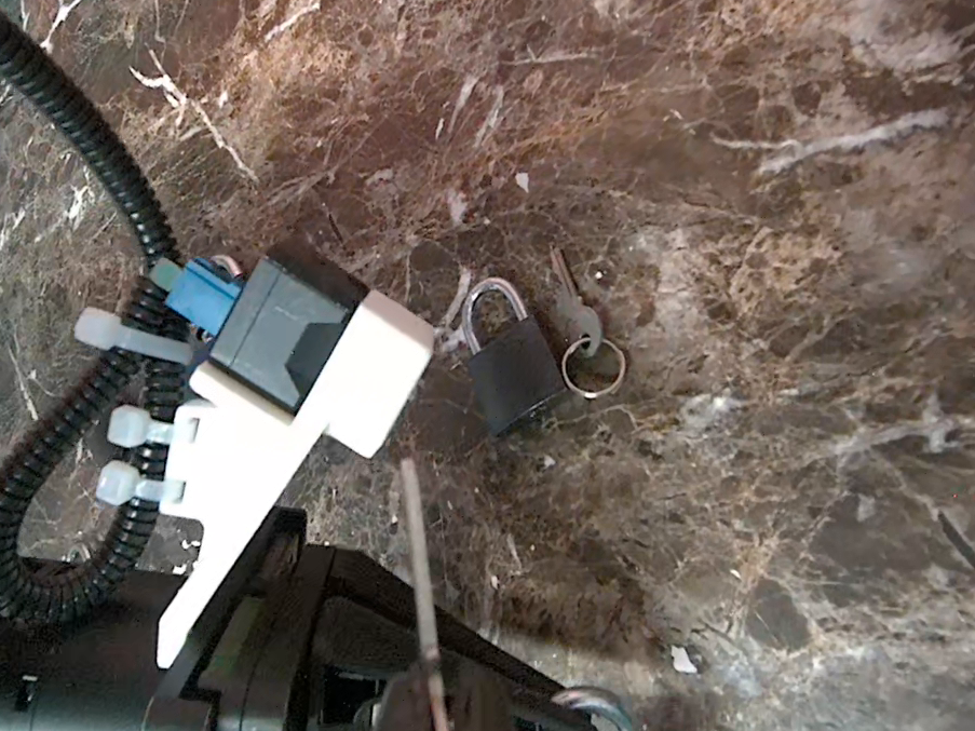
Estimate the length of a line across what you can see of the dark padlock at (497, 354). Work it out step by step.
Physical size ≈ 2.9 cm
Edge pixels: (468, 368), (542, 335)
Apparent size = √((542 − 468)² + (368 − 335)²) = 81 px
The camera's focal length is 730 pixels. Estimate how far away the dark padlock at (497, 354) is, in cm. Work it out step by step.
Distance = focal length × physical size ÷ apparent size = 730 × 2.9 ÷ 81 = 26.1 cm
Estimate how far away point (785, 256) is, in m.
0.212
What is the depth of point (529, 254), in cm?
26.6
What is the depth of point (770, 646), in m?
0.199
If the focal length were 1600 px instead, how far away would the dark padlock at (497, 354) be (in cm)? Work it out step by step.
Distance = focal length × physical size ÷ apparent size = 1600 × 2.9 ÷ 81 = 57.3 cm
